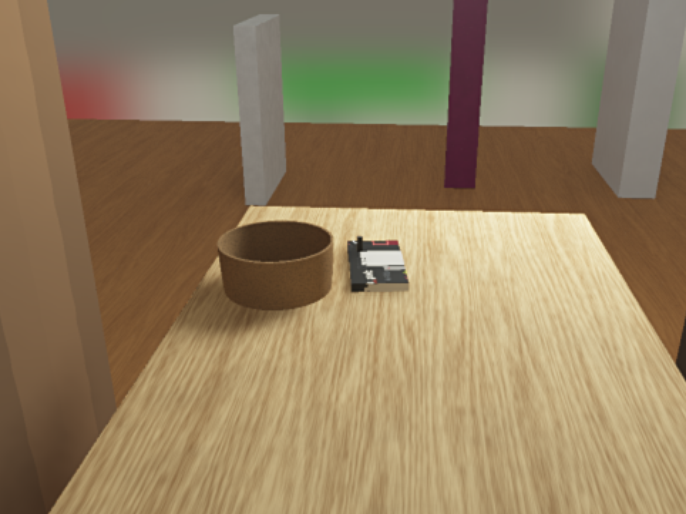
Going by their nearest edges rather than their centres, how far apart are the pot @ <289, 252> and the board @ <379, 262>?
2 cm
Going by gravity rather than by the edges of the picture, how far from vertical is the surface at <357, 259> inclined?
90 deg
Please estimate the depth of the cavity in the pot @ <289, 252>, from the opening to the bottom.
6 cm
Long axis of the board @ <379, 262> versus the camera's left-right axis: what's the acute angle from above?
88 deg
